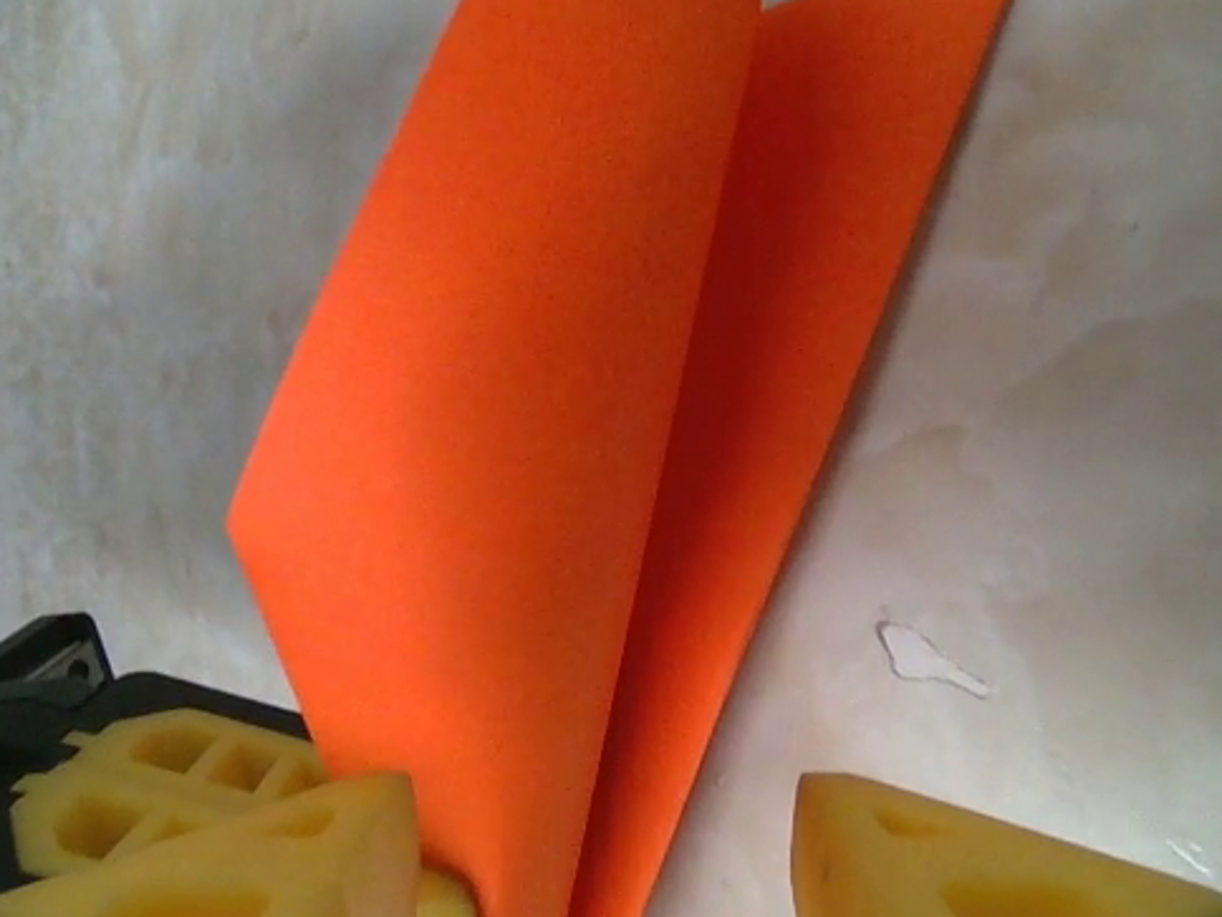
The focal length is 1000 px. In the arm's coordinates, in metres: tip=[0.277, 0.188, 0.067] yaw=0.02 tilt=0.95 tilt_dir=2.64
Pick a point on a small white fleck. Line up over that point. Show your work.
Small white fleck: at (930, 655)
Going straight down, the gripper lands at: (938, 708)
Gap right in the picture: about -0.002 m
Gap up in the picture: about 0.007 m
Picture right, in the arm's axes = (cos(yaw), sin(yaw)) = (cos(0.02), sin(0.02)) = (1.000, 0.020)
Picture up, in the arm's axes = (-sin(yaw), cos(yaw)) = (-0.020, 1.000)
Move = gap right * picture right + gap up * picture up = -0.002 * (1.000, 0.020) + 0.007 * (-0.020, 1.000) = (-0.002, 0.007) m
Goal = tip + move = (0.277, 0.188) + (-0.002, 0.007) = (0.275, 0.195) m
Distance to move = sqrt((-0.002)^2 + 0.007^2) = 0.007 m
Lined up before moving (within 0.02 m)? 0.007 < 0.02, so yes
